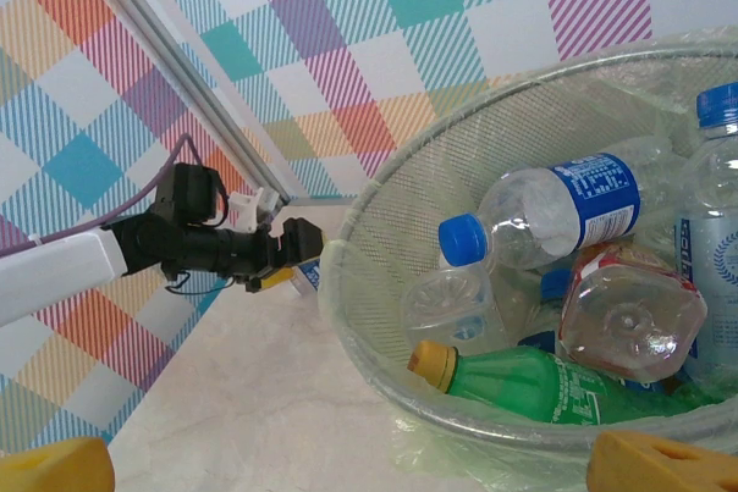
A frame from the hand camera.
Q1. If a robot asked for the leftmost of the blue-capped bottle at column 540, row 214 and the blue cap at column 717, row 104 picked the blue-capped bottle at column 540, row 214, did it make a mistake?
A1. no

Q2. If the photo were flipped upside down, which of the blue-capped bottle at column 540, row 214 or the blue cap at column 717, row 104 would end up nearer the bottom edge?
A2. the blue cap

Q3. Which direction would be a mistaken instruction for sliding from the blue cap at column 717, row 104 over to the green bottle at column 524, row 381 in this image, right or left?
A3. right

